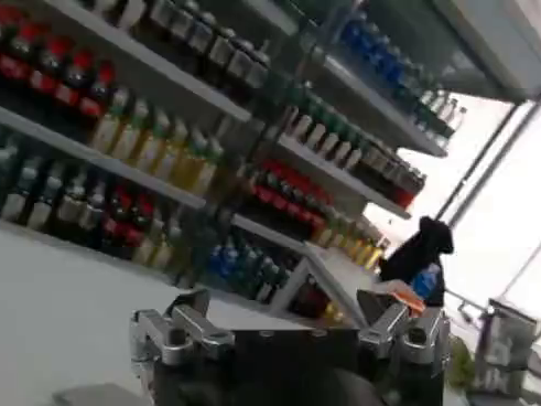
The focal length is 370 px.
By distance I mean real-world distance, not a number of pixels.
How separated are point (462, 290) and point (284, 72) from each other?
10.113ft

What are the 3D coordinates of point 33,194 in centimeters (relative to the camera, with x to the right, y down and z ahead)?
(-76.7, -2.6, 115.6)

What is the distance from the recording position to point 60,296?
0.42 meters

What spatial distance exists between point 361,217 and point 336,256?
2.398 ft

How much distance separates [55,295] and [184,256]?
3.117 ft

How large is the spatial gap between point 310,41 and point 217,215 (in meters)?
0.66

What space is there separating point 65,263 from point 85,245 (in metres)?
0.84

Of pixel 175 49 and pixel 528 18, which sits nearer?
pixel 175 49

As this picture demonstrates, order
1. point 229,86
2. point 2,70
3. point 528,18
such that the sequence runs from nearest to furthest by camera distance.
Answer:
point 2,70 < point 229,86 < point 528,18

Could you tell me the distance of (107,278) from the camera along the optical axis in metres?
0.50

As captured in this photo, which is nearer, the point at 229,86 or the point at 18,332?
the point at 18,332

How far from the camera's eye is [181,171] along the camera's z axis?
129.8 centimetres

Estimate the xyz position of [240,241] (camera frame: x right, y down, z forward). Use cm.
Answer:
(-13.1, 16.7, 159.5)

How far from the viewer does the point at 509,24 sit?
1.46 meters

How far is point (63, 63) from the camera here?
1.08m

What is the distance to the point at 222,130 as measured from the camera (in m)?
1.65

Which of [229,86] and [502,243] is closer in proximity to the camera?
[229,86]

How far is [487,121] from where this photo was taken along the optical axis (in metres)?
2.52

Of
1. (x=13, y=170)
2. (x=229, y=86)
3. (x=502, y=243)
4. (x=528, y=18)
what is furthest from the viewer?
(x=502, y=243)

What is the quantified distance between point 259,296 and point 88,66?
1.09 meters

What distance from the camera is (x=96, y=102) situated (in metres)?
1.12

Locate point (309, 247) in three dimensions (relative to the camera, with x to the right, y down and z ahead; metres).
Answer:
(0.143, 0.167, 1.357)

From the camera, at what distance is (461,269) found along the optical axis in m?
3.37
